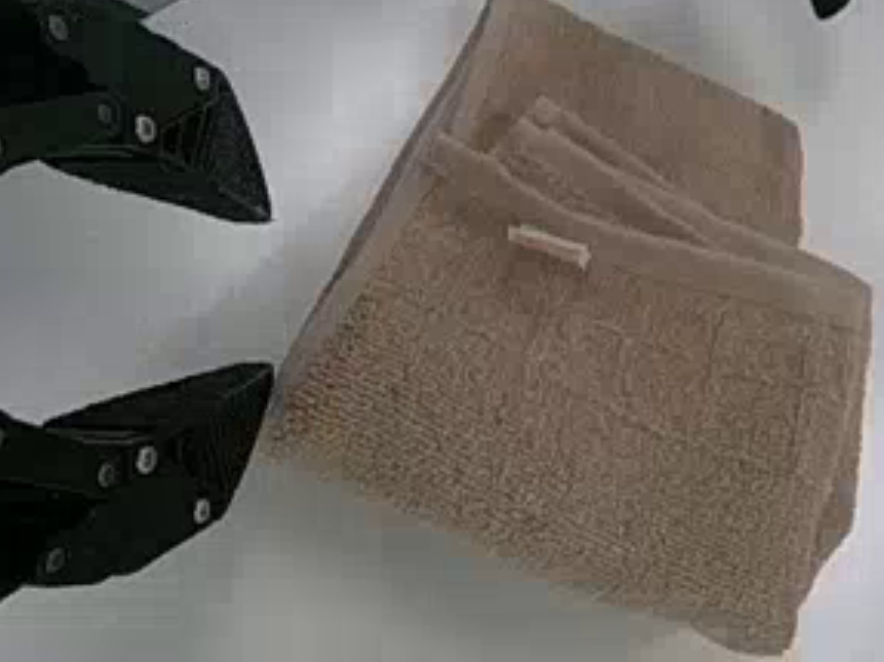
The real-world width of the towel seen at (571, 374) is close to 20.2 centimetres.
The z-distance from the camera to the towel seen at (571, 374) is 23.0 centimetres.
